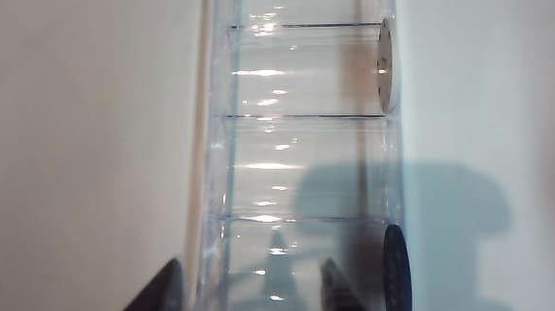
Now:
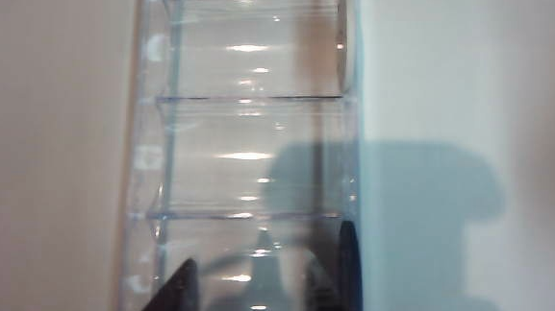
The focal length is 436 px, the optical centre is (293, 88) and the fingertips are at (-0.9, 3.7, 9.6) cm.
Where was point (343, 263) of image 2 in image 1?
[390, 263]
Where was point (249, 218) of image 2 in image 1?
[301, 221]
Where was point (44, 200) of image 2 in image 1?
[123, 202]
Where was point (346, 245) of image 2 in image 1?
[394, 247]
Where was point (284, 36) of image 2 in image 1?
[329, 62]
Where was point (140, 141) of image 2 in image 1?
[207, 153]
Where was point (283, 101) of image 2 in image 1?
[329, 119]
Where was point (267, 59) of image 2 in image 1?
[315, 82]
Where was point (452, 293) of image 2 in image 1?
[469, 294]
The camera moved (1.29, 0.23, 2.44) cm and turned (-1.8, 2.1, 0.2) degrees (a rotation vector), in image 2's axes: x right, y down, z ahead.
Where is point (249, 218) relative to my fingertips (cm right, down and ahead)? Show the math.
Match in image 1: (301, 221)
Lens distortion: small
Corrected for the turn = (301, 221) rotated by (1.8, -2.1, -0.2) degrees = (285, 206)
Shift in x = 285 - 249 = 36 px
Pixels from centre = 285 - 293 = -8 px
Depth = (focal length · move right - pixels from centre · move ahead) / shift = (436 · 1.29 - (-8) · 2.44) / 36 = (562.44 - (-19.52)) / 36 = 581.96 / 36 = 16.2 cm
Right of the camera = (x - centre x) · depth / focal length = (249 - 293) · 16.2 / 436 = -1.6 cm
Down from the camera = (y - centre y) · depth / focal length = (218 - 88) · 16.2 / 436 = 4.8 cm
From the fingertips = (right, down, depth) - fingertips = (-1.6, 4.8, 16.2) - (-0.9, 3.7, 9.6) = (-0.7, 1.1, 6.6) cm
Between the fingers? no
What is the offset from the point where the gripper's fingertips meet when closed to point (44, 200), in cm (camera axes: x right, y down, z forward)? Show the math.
Match in image 1: (123, 202)
Lens distortion: small
Corrected for the turn = (123, 202) rotated by (1.8, -2.1, -0.2) degrees = (106, 190)
Shift in x = 106 - 44 = 62 px
Pixels from centre = 106 - 293 = -187 px
Depth = (focal length · move right - pixels from centre · move ahead) / shift = (436 · 1.29 - (-187) · 2.44) / 62 = (562.44 - (-456.28)) / 62 = 1018.72 / 62 = 16.4 cm
Right of the camera = (x - centre x) · depth / focal length = (44 - 293) · 16.4 / 436 = -9.4 cm
Down from the camera = (y - centre y) · depth / focal length = (200 - 88) · 16.4 / 436 = 4.2 cm
From the fingertips = (right, down, depth) - fingertips = (-9.4, 4.2, 16.4) - (-0.9, 3.7, 9.6) = (-8.5, 0.5, 6.8) cm
Between the fingers? no
